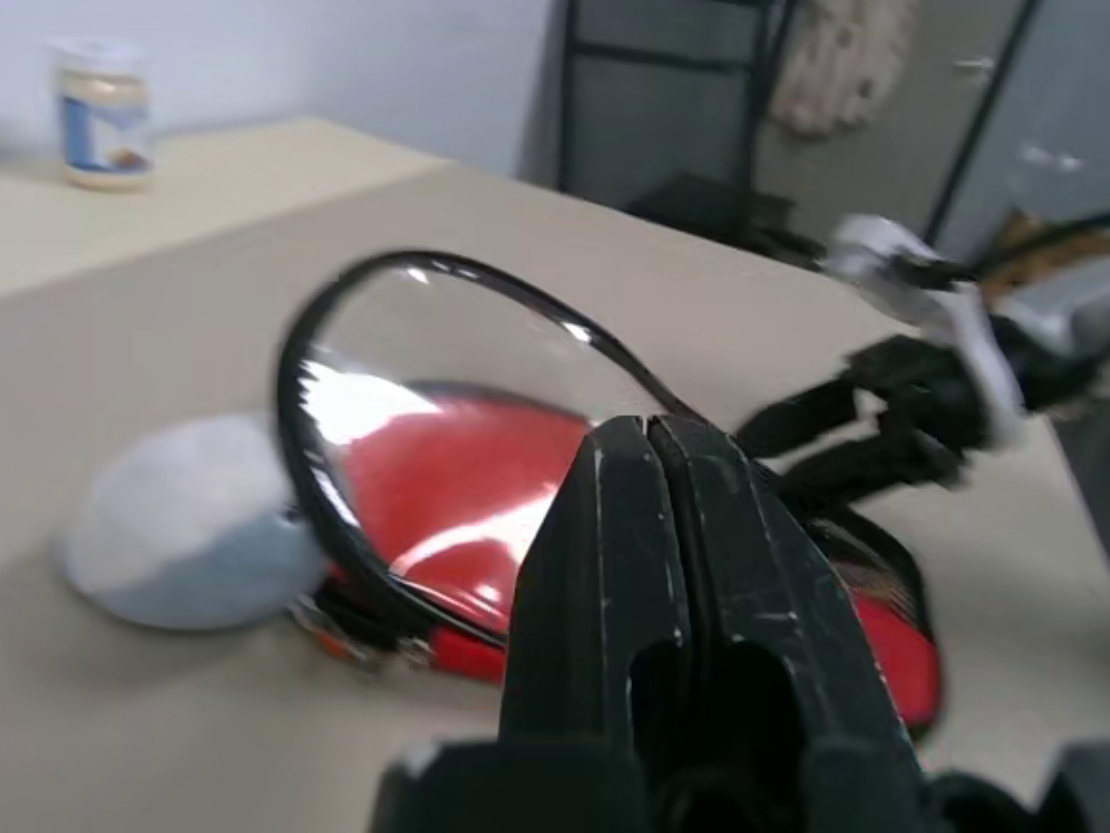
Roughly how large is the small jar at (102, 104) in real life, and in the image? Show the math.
Physical size ≈ 10.8 cm
Opposite edges: (98, 38), (109, 189)
Size in pixels = √((109 − 98)² + (189 − 38)²) = 151 px
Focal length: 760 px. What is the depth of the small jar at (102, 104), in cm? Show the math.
Depth = focal length × physical size / size in pixels = 760 × 10.8 / 151 = 54.4 cm
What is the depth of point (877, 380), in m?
0.313
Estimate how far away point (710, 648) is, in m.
0.062
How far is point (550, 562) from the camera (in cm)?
7.0
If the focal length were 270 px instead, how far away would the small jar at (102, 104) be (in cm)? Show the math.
Depth = focal length × physical size / size in pixels = 270 × 10.8 / 151 = 19.3 cm
